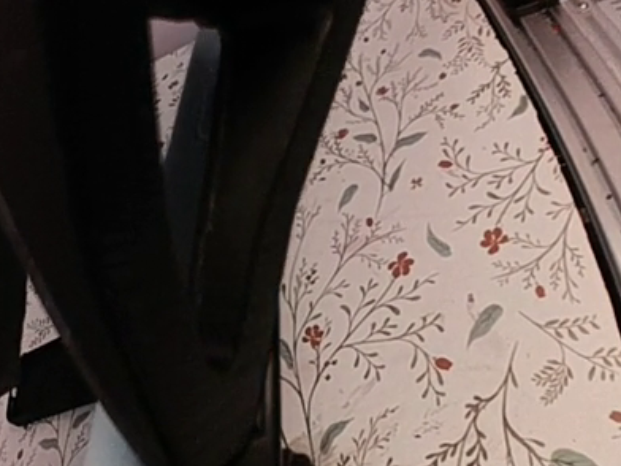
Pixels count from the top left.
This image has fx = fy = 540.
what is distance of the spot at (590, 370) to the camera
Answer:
Relative to the camera, the spot at (590, 370) sits at a depth of 256 mm.
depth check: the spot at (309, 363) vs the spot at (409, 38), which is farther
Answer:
Out of the spot at (309, 363) and the spot at (409, 38), the one further from the camera is the spot at (409, 38).
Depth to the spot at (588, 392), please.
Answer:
In camera coordinates, the spot at (588, 392) has a depth of 249 mm.
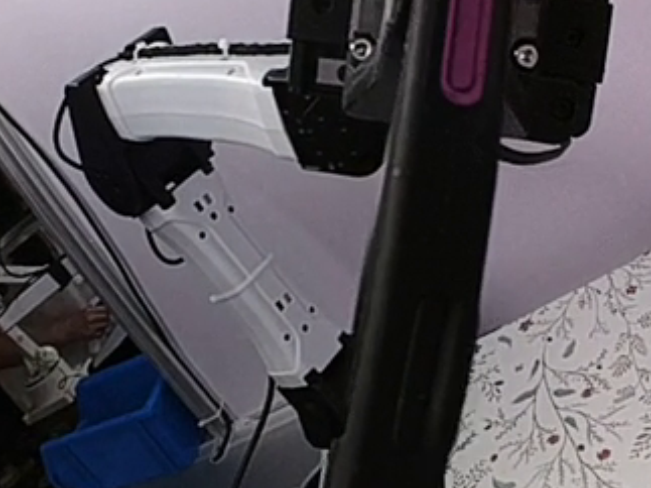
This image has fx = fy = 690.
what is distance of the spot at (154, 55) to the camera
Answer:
Relative to the camera, the spot at (154, 55) sits at a depth of 465 mm.
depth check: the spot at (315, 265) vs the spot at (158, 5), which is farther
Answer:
Out of the spot at (315, 265) and the spot at (158, 5), the one further from the camera is the spot at (315, 265).
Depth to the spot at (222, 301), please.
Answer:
In camera coordinates, the spot at (222, 301) has a depth of 555 mm.
